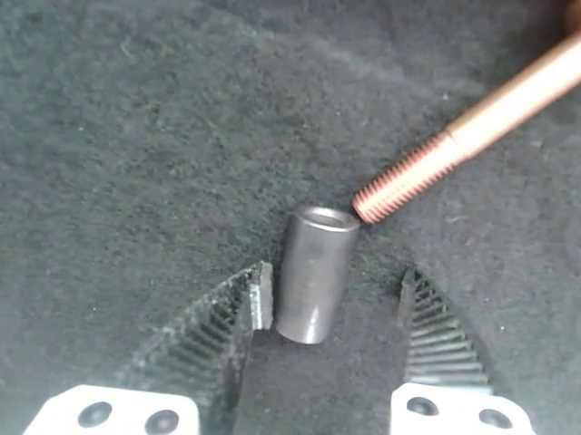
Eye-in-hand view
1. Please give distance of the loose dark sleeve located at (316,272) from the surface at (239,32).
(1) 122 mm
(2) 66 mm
(2)
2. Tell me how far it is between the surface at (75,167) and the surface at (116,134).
16 mm
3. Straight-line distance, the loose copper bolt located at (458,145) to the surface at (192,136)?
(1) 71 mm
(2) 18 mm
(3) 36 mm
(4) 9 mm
(1)
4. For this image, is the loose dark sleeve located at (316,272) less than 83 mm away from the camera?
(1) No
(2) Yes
(1)
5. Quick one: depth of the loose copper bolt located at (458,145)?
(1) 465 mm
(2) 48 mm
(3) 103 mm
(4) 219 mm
(3)
